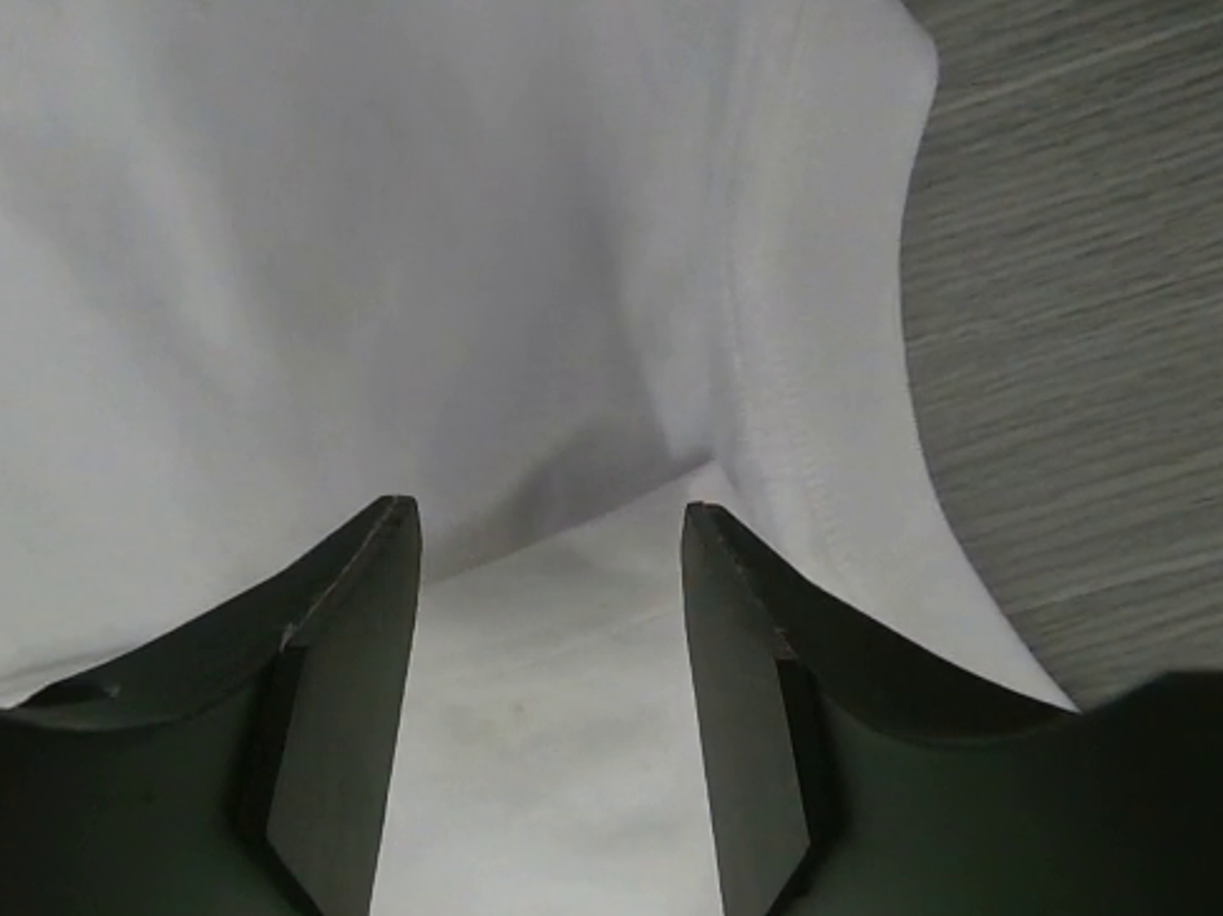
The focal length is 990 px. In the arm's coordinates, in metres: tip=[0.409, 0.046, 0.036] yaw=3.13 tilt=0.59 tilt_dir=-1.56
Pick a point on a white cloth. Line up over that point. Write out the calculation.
White cloth: pixel (247, 169)
Spot straight below the gripper: (548, 479)
Error right in the picture: about -0.047 m
Error up in the picture: about 0.051 m
Picture right, in the arm's axes = (cos(yaw), sin(yaw)) = (cos(3.13), sin(3.13)) = (-1.000, 0.012)
Picture up, in the arm's axes = (-sin(yaw), cos(yaw)) = (-0.012, -1.000)
Move = error right * picture right + error up * picture up = -0.047 * (-1.000, 0.012) + 0.051 * (-0.012, -1.000) = (0.046, -0.052) m
Goal = tip + move = (0.409, 0.046) + (0.046, -0.052) = (0.455, -0.006) m
Distance to move = sqrt(0.046^2 + (-0.052)^2) = 0.069 m
Lined up to begin with (within 0.02 m)? 0.069 >= 0.02, so no
